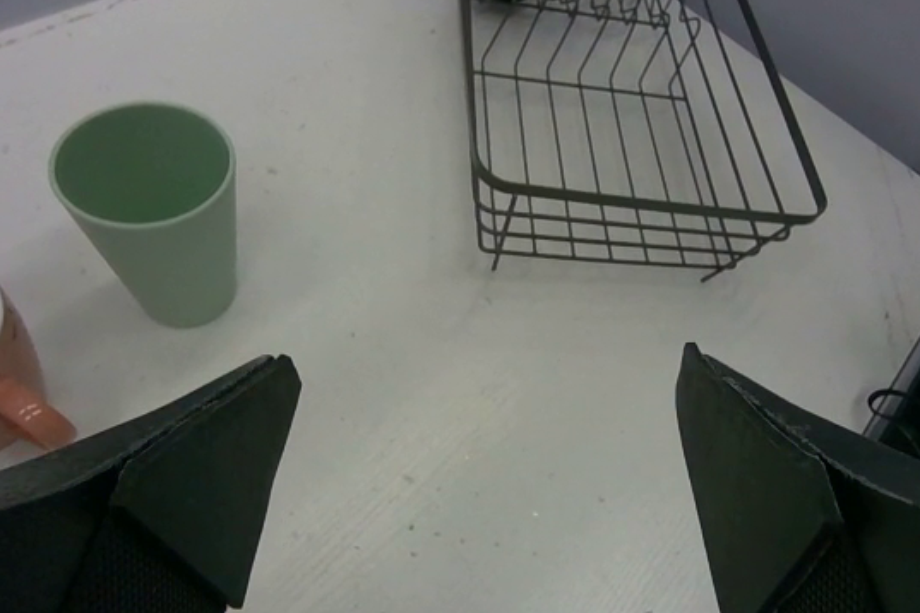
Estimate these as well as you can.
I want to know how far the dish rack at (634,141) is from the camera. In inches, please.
24.2 in

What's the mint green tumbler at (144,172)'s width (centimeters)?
8.5 cm

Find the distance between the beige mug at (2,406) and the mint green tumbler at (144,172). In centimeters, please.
15.0 cm

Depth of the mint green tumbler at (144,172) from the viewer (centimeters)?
39.0 cm

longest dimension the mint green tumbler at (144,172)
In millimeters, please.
129 mm

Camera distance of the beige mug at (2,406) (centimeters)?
31.0 cm

